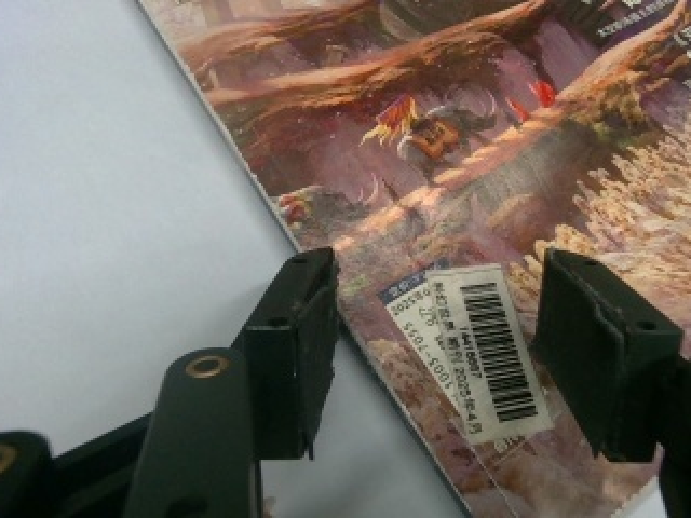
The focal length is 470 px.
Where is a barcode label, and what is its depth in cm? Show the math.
Pixel: (499, 393)
Opposite edges: (467, 269), (510, 436)
Size in pixels = √((510 − 467)² + (436 − 269)²) = 172 px
Actual size ≈ 3.4 cm
Distance from the camera = focal length × actual size / size in pixels = 470 × 3.4 / 172 = 9.3 cm
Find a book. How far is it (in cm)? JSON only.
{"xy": [461, 134], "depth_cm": 12.7}
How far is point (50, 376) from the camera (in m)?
0.10
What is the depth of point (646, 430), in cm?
7.0
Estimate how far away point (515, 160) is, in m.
0.12
